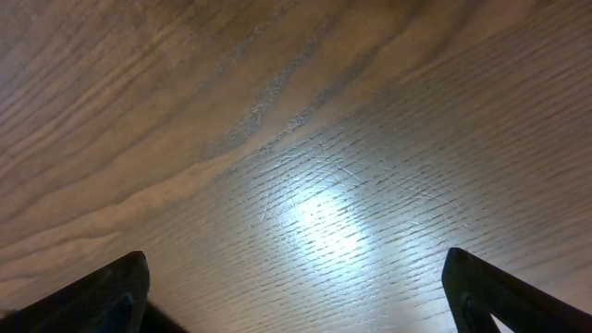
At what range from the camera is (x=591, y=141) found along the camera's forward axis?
0.509 feet

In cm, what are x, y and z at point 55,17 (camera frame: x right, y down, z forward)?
(-13.2, -8.2, 16.5)

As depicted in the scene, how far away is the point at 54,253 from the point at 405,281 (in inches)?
10.73

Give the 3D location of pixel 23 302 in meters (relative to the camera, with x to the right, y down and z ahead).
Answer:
(-0.244, 0.124, 0.269)

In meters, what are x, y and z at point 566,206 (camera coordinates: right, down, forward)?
(0.157, 0.024, 0.170)

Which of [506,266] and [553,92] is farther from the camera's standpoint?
[506,266]

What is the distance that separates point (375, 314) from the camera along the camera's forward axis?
8.70 inches

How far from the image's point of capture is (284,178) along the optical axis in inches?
7.35

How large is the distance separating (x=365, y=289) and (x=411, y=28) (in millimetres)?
170

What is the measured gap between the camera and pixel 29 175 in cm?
21.1

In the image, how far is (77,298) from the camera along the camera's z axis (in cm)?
6.7

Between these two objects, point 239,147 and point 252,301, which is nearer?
point 239,147

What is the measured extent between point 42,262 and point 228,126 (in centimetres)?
20.9

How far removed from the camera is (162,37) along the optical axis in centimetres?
16.3

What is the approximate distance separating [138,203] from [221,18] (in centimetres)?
13.6

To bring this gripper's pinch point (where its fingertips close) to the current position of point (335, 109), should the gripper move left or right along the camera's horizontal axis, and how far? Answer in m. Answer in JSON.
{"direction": "right", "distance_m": 0.023}

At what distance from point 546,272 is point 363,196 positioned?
12.7 cm

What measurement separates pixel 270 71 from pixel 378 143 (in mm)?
73

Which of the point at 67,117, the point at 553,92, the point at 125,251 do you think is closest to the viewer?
the point at 553,92

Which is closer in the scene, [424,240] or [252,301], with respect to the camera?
[424,240]

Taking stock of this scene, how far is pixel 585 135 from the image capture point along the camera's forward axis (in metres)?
0.154

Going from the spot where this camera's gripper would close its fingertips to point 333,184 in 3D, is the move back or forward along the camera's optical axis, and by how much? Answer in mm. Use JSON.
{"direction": "forward", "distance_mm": 89}

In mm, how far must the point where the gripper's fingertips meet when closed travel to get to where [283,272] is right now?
129

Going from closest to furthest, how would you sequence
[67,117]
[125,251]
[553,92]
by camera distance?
[553,92]
[67,117]
[125,251]

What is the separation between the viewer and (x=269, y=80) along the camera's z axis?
0.541 feet

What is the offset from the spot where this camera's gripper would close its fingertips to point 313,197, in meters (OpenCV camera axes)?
(0.013, -0.015, 0.094)

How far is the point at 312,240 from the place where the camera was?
0.202 meters
